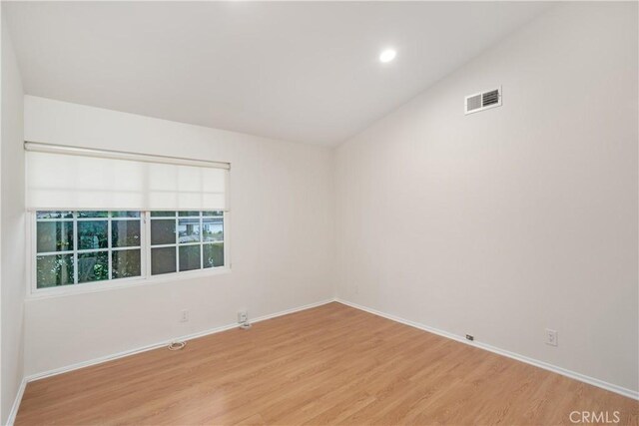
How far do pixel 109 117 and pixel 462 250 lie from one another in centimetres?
386

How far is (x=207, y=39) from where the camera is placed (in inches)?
91.6

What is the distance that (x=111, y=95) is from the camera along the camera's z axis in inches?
107

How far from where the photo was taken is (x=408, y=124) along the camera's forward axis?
3.78 metres

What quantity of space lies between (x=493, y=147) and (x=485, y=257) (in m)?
1.13

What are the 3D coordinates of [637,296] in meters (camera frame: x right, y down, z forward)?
(2.39, 0.63, 2.26)

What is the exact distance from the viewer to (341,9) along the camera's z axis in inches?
90.8

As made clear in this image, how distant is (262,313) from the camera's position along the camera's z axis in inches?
157

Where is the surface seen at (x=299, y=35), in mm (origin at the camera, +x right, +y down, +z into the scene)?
(-168, -1461, 2473)

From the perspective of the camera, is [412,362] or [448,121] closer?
[412,362]

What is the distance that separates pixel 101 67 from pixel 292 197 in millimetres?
2557

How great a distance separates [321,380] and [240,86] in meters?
2.80

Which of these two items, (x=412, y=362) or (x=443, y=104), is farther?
(x=443, y=104)

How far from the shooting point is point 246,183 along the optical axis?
12.8ft

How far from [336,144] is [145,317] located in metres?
3.42

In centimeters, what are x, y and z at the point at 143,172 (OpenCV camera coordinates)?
(-185, -43, 315)

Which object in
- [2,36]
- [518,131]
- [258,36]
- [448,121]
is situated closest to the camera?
[2,36]

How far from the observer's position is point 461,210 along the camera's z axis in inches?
129

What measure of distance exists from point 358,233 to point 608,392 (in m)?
2.94

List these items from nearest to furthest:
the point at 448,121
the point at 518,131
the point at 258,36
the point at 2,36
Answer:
the point at 2,36, the point at 258,36, the point at 518,131, the point at 448,121

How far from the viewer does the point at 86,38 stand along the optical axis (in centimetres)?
212

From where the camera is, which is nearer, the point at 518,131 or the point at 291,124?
the point at 518,131

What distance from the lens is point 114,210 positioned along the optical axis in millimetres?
2965
